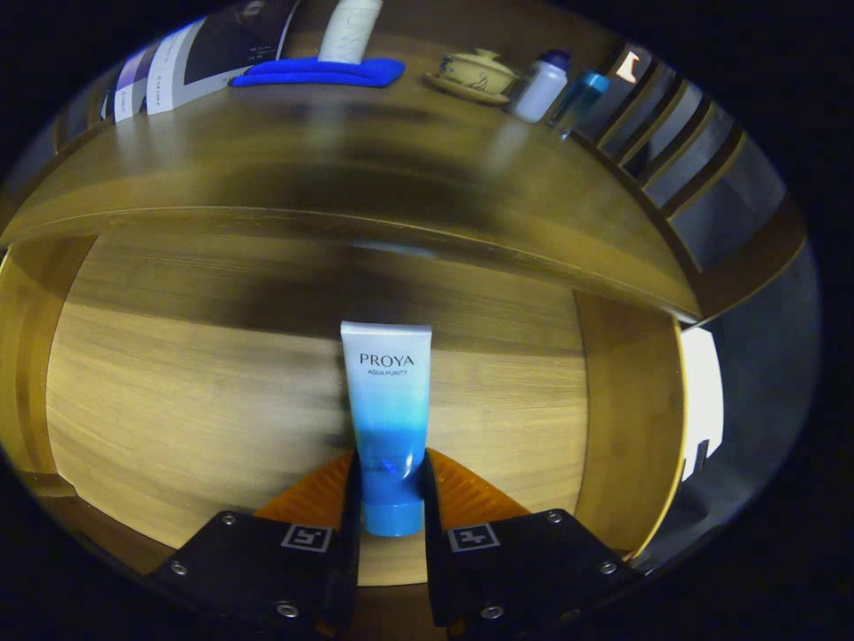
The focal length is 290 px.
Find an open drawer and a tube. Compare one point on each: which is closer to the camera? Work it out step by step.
Open drawer: pixel (168, 392), depth ≈ 15.3 cm
Tube: pixel (387, 418), depth ≈ 11.9 cm
Depths: 11.9 < 15.3
Closer to the camera: tube
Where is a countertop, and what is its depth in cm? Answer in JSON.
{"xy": [346, 169], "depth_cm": 9.2}
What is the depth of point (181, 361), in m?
0.163
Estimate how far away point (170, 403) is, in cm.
15.1
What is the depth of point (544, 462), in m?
0.192
